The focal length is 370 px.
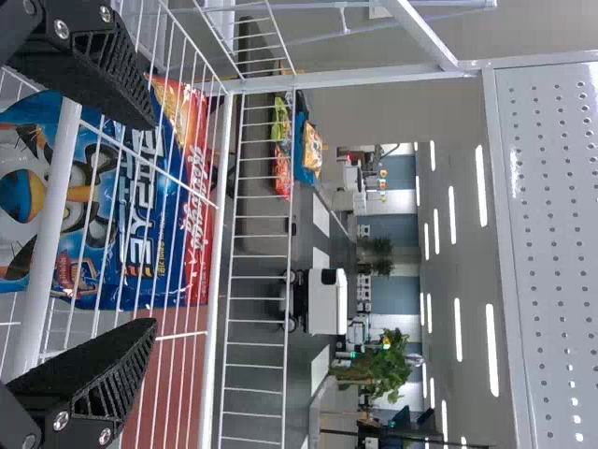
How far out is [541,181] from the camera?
1.366 ft

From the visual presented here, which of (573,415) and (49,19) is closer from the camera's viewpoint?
(49,19)

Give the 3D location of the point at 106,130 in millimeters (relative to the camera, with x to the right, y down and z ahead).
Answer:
(-212, -99, 394)

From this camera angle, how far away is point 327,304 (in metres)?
3.96

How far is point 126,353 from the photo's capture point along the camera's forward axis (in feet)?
0.43

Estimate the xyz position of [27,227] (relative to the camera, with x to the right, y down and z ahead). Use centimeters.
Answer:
(-28.6, 0.6, 37.8)

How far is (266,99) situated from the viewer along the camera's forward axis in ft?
4.19

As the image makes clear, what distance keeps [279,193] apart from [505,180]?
99.5cm

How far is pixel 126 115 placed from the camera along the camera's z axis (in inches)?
5.60

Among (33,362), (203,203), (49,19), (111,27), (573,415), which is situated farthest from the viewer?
(203,203)

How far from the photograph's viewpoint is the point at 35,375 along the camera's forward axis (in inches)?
4.32

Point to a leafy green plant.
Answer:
(382, 369)

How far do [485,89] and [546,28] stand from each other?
1.50 m

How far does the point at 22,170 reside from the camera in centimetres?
38.1

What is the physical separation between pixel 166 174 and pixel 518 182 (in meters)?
0.40

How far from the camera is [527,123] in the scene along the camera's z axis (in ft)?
1.43

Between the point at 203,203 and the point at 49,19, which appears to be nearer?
the point at 49,19

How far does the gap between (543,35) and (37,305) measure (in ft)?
6.47
